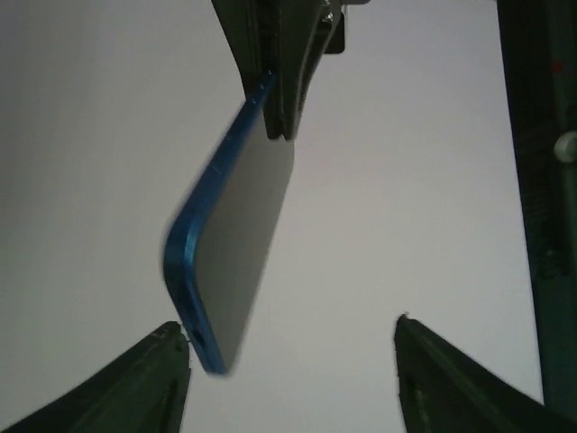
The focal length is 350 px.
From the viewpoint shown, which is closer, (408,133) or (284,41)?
(284,41)

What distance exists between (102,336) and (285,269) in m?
0.278

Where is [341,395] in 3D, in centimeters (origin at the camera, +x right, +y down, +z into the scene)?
(7.9, 27.5, 54.3)

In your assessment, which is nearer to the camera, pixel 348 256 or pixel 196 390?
pixel 196 390

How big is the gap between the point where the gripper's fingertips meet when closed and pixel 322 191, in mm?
486

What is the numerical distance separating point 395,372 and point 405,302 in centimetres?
11.1

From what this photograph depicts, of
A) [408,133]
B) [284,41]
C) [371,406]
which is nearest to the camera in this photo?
[284,41]

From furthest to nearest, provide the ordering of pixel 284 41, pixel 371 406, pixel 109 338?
1. pixel 371 406
2. pixel 109 338
3. pixel 284 41

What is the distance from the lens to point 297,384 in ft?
1.750

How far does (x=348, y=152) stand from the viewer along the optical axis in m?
0.590

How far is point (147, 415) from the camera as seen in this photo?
7.4 centimetres

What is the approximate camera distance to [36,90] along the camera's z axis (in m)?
0.514

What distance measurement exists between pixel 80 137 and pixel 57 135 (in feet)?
0.103

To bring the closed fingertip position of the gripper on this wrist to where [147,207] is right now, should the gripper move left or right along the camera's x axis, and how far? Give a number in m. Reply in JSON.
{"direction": "left", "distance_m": 0.215}

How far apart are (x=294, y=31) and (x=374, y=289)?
1.594 ft

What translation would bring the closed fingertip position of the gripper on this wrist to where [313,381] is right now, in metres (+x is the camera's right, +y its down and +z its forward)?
(0.035, 0.217, 0.442)

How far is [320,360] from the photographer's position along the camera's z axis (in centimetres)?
54.3

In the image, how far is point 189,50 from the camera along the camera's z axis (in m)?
0.577

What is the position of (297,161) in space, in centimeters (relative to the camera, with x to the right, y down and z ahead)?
(1.1, -9.1, 56.9)

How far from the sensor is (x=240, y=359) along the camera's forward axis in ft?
1.696

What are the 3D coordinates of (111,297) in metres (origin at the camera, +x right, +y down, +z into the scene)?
(-0.256, 0.114, 0.503)

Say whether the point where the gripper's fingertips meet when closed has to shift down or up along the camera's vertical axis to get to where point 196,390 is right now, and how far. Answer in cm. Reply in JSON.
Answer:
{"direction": "down", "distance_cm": 21.6}

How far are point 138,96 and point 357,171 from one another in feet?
1.214

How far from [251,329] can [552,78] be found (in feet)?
4.426

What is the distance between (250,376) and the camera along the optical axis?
1.716ft

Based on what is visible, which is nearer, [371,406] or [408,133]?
[371,406]

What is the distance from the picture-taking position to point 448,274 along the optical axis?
0.605 meters
